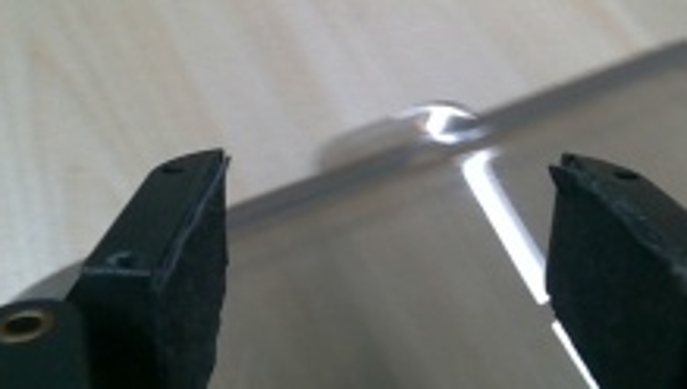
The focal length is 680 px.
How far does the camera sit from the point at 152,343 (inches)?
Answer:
2.8 in
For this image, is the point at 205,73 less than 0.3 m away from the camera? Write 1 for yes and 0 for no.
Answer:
1
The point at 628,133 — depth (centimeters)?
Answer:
18.4 cm
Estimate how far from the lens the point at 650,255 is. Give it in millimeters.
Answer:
77 mm
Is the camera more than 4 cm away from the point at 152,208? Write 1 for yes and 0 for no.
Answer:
1
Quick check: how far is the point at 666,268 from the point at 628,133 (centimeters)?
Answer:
12.0 cm
